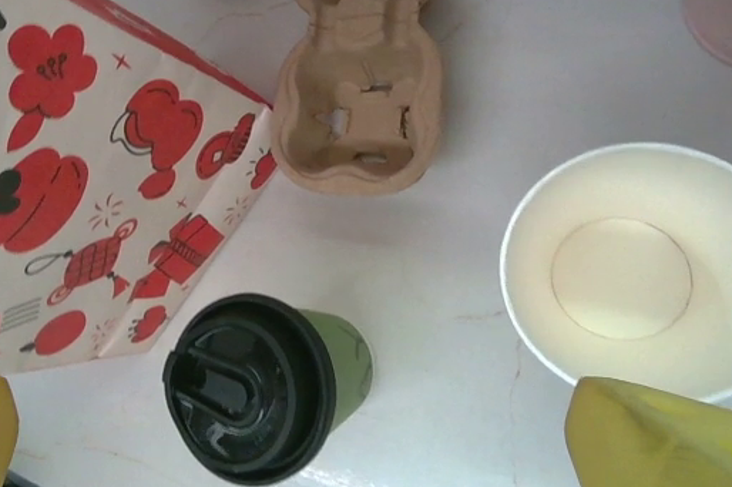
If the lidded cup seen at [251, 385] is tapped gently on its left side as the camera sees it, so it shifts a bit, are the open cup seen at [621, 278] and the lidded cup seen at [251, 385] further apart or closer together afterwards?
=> closer together
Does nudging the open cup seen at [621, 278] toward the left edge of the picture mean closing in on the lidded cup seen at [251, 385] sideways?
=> yes
